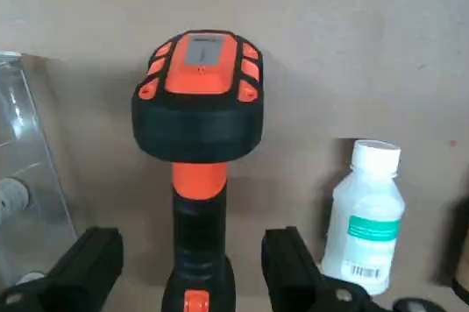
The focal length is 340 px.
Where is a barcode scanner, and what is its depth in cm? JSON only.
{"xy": [197, 102], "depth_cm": 16.2}
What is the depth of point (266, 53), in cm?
23.9
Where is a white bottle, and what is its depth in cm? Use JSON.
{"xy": [368, 205], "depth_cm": 21.8}
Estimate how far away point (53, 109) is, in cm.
25.7
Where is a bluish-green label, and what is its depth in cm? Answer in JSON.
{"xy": [365, 229], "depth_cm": 21.9}
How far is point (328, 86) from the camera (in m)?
0.242
